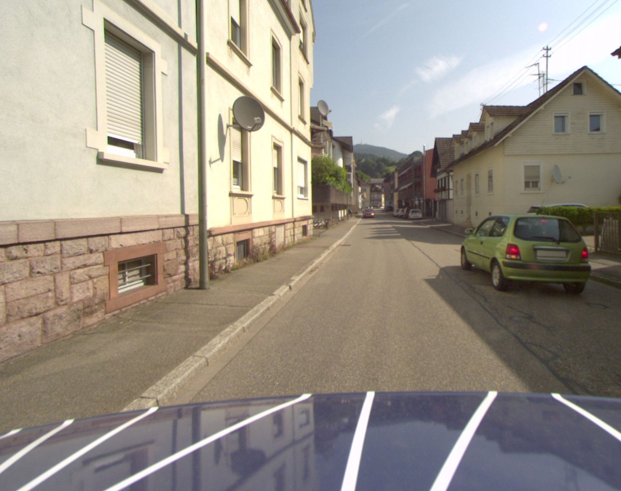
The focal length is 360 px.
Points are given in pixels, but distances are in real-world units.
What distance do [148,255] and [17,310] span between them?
78.6 inches

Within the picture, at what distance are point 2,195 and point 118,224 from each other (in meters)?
1.52

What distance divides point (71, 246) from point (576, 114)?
22.0 m

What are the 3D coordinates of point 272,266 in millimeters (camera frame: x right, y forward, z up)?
(-924, 10382, -538)

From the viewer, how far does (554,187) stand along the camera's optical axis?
1757cm

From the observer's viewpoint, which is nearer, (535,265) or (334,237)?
(535,265)

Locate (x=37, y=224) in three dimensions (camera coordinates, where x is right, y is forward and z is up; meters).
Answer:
(-2.75, 4.29, 0.25)

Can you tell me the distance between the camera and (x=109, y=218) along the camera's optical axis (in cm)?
524

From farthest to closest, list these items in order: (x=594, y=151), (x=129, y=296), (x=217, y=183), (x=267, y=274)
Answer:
(x=594, y=151)
(x=267, y=274)
(x=217, y=183)
(x=129, y=296)

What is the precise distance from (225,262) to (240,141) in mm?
3363

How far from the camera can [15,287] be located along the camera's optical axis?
4.07m

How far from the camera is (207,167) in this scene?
25.4 feet

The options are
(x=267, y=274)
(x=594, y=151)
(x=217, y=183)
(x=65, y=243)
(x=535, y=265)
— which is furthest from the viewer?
(x=594, y=151)

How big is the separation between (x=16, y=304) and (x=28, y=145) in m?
1.59

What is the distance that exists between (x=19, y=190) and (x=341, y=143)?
54.8 m

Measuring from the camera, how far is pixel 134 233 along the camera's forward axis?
221 inches

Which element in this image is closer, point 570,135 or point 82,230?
point 82,230

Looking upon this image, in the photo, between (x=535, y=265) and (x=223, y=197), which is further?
(x=223, y=197)

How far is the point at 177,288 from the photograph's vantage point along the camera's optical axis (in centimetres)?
677

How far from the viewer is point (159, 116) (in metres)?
6.15

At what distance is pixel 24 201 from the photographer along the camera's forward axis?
4.15 metres

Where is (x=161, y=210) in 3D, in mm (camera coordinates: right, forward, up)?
(-2314, 6310, 596)

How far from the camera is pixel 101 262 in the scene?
5.11 metres
